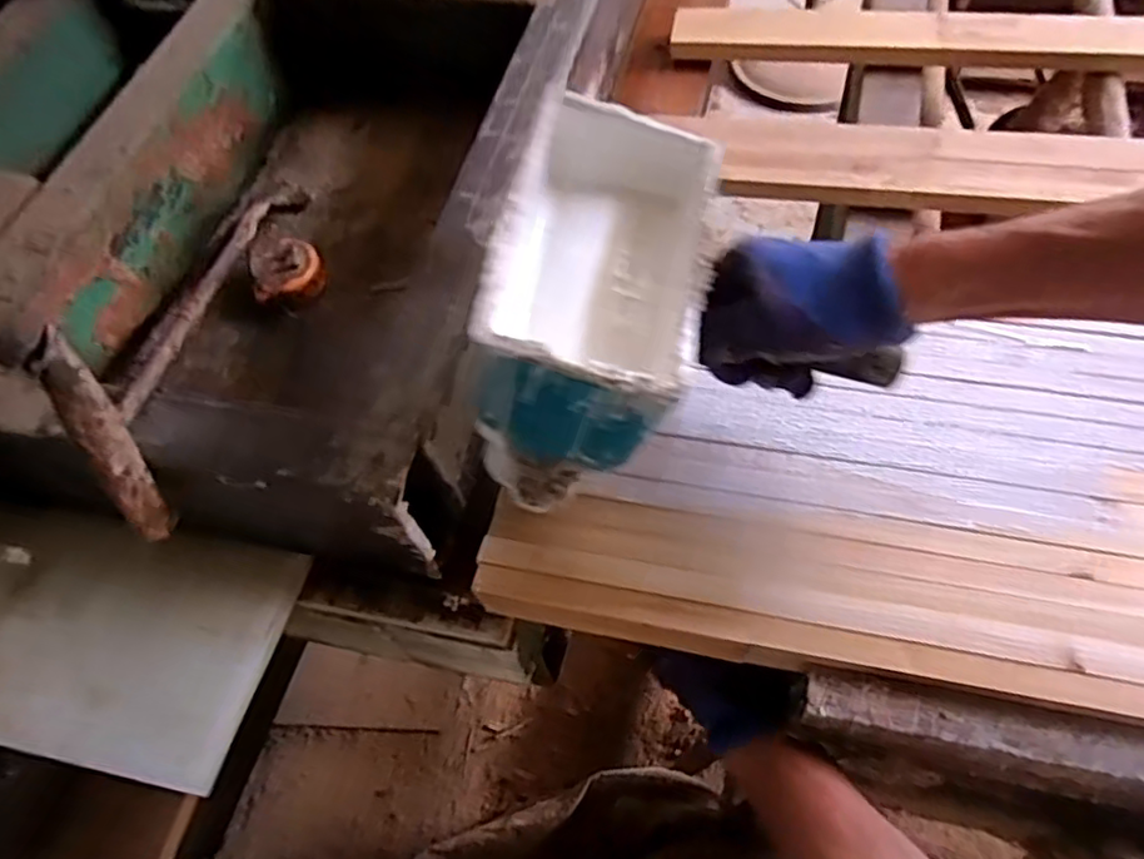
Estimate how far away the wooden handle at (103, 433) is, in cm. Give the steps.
Edges: (38, 341), (168, 539)
Real size ~ 12.7 cm
Apparent size = sqrt((168 - 38)**2 + (539 - 341)**2) = 237 px
Focal length ~ 730 px
Depth = focal length * real size / apparent size = 730 * 12.7 / 237 = 39.1 cm
